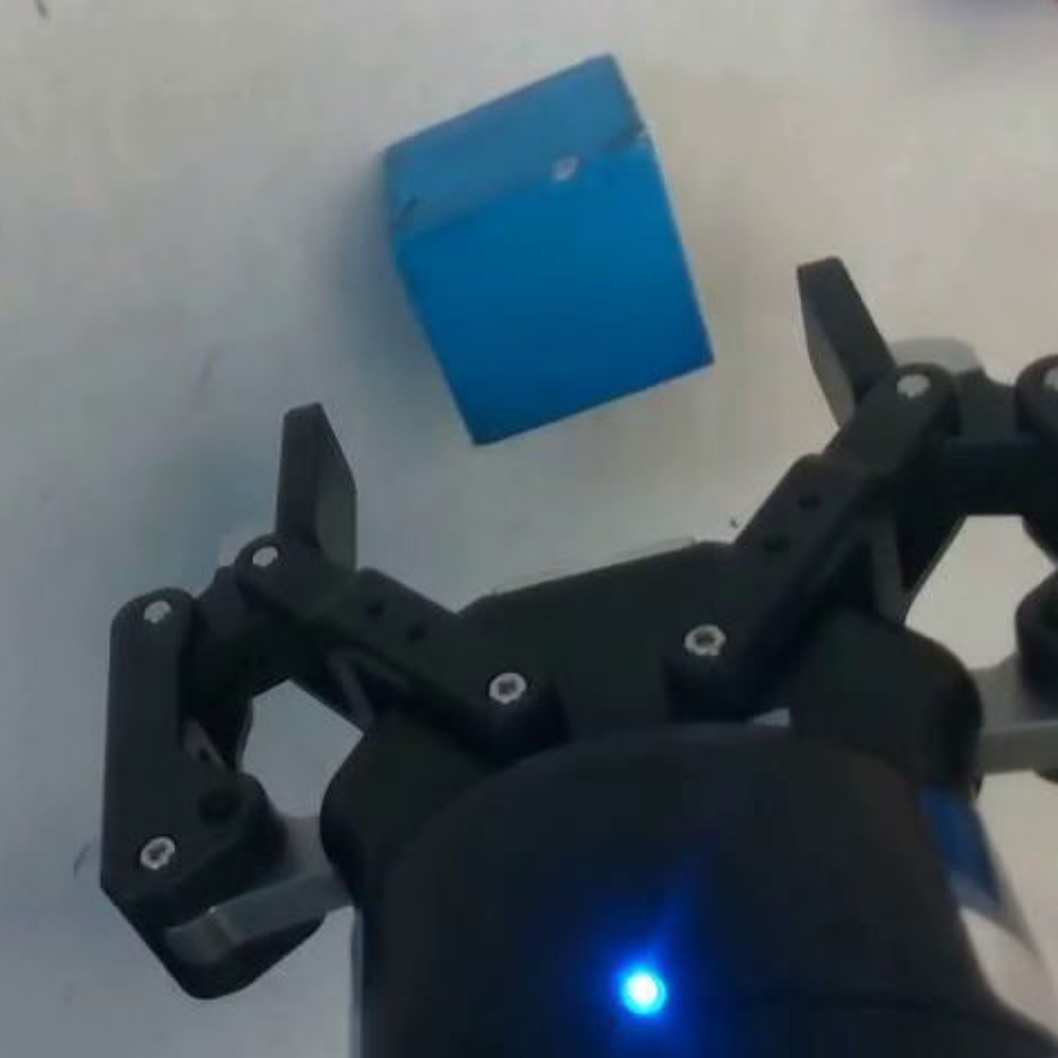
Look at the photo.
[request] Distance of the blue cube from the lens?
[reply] 24.5 centimetres
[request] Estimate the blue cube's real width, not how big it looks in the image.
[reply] 4.9 centimetres
